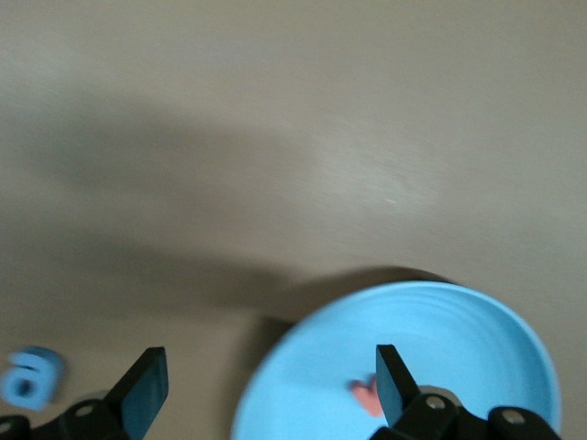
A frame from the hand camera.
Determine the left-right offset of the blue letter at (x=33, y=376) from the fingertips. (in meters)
It comes to 0.136 m left.
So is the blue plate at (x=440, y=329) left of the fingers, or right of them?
Should be right.
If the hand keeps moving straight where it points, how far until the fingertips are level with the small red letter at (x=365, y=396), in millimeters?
45 mm ahead.
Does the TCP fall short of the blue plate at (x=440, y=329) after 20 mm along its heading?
yes
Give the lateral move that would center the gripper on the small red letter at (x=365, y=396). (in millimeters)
54 mm right.
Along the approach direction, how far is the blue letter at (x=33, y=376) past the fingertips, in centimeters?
3.1 cm in the pointing direction.
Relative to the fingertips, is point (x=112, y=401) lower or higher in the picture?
In the picture, point (x=112, y=401) appears lower than the fingertips.
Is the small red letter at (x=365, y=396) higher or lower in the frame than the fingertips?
The small red letter at (x=365, y=396) is lower in the frame.
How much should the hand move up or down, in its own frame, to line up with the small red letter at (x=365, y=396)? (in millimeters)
Move the gripper 53 mm down.
